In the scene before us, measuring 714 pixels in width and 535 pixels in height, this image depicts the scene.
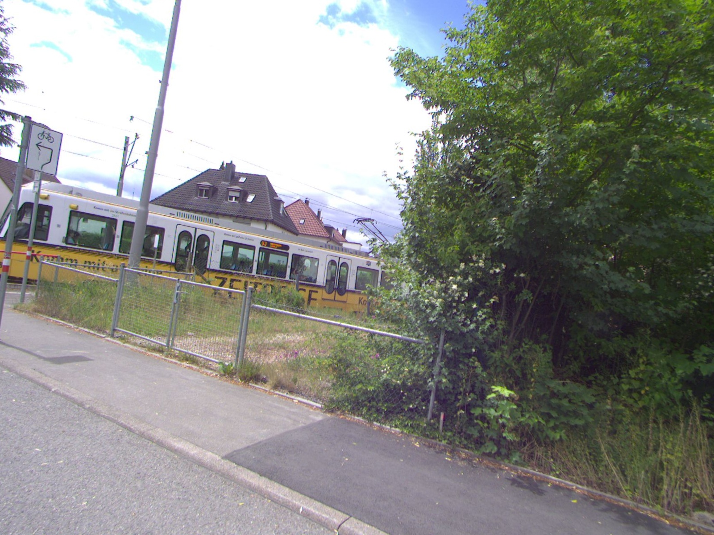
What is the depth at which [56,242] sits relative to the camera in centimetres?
1499

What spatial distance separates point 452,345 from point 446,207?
168 centimetres

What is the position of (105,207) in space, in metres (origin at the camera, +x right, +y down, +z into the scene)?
(-9.13, -2.11, 15.89)

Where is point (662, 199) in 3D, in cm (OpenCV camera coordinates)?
(353, -76, 517)

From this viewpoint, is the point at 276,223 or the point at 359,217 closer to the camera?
the point at 359,217

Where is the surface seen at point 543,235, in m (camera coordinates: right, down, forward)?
(1.77, -0.29, 4.21)

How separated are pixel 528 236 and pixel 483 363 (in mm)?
1287

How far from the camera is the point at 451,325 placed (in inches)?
171

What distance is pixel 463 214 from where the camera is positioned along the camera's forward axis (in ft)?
16.7

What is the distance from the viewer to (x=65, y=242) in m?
17.2

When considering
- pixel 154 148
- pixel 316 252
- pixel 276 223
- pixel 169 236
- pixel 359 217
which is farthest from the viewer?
pixel 276 223

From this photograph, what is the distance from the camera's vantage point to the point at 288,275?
67.2 feet

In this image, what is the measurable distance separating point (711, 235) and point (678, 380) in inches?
57.1

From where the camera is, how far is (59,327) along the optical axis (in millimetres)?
7579

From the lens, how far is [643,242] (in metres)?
4.01

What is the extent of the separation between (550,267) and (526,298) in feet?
1.95

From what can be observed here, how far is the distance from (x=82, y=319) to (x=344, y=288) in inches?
594

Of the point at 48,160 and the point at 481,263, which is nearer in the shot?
the point at 481,263

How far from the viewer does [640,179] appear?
3.81 meters

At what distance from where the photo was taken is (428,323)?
444 cm

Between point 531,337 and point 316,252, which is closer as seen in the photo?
point 531,337

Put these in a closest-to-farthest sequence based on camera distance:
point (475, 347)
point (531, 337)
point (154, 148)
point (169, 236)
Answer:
1. point (475, 347)
2. point (531, 337)
3. point (154, 148)
4. point (169, 236)

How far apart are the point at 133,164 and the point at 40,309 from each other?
13755mm
